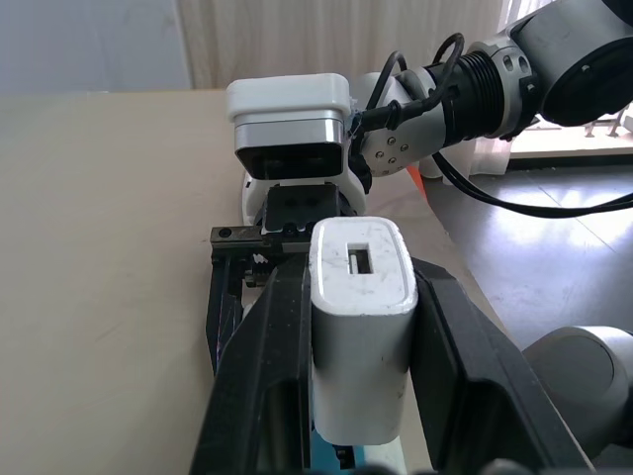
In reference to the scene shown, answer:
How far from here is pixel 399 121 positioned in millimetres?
221

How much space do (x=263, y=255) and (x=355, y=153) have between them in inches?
4.02

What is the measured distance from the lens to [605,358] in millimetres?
298

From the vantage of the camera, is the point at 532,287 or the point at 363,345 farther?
the point at 532,287

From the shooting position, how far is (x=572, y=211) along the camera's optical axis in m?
0.274

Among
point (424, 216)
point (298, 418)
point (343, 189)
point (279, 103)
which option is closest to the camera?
point (298, 418)

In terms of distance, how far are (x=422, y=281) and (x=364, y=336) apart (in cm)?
1.7

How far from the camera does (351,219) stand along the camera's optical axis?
0.337 feet

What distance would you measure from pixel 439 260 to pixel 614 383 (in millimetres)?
165

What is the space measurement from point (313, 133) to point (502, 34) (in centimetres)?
20.2

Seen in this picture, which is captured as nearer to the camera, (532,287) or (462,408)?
(462,408)

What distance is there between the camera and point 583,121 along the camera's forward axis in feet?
0.845

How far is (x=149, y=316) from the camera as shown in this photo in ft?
0.765

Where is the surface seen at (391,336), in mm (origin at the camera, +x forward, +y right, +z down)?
(77, 14, 19)

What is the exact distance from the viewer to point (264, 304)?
73 millimetres

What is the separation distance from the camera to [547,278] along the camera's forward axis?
127.5cm

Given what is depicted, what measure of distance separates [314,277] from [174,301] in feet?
0.610

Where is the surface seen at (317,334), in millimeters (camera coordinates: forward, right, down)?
(79, 0, 20)

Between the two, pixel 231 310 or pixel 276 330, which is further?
pixel 231 310

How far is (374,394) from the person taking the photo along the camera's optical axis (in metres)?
0.086

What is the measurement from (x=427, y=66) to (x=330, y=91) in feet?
0.494

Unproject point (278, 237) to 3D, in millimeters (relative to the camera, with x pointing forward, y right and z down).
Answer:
(177, -18, 0)

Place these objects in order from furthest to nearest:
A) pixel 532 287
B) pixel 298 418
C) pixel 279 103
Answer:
pixel 532 287, pixel 279 103, pixel 298 418
